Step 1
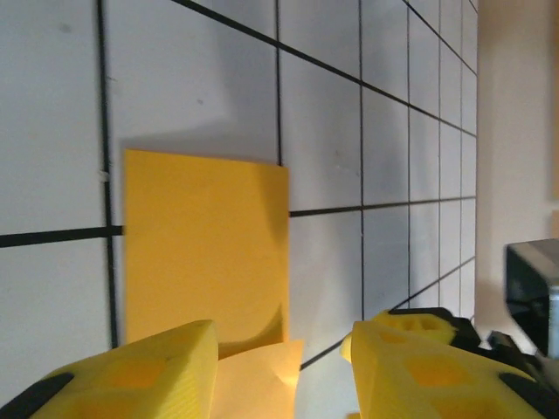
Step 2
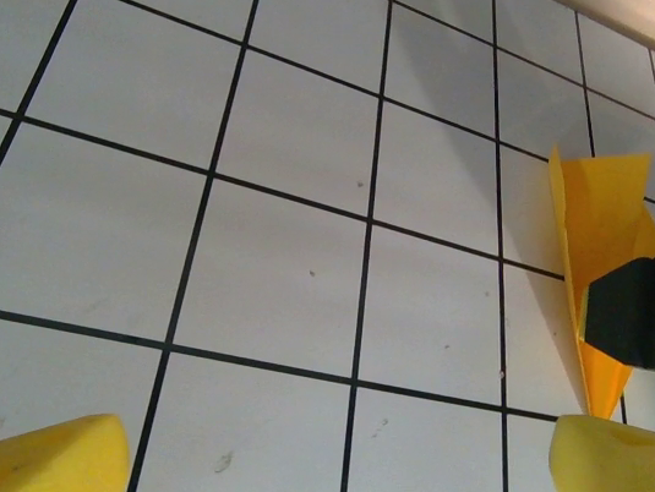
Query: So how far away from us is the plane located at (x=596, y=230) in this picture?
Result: Depth: 35.6 cm.
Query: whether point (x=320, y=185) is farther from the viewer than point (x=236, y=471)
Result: Yes.
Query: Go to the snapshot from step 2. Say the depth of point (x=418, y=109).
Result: Approximately 35.4 cm.
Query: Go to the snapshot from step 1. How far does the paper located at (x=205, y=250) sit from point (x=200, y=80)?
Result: About 8.0 cm, straight-line.
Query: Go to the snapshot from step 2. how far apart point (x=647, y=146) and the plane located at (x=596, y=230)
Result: Looks like 15.3 cm.
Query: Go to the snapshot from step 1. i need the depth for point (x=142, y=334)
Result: I'd say 14.2 cm.
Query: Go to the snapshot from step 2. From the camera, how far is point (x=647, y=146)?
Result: The depth is 44.4 cm.
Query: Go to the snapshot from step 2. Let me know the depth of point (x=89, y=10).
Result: That's 28.7 cm.
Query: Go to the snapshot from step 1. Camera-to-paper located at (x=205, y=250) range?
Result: Somewhere near 16.5 cm.
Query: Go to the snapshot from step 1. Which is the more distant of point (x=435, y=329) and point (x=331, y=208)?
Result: Point (x=331, y=208) is further.
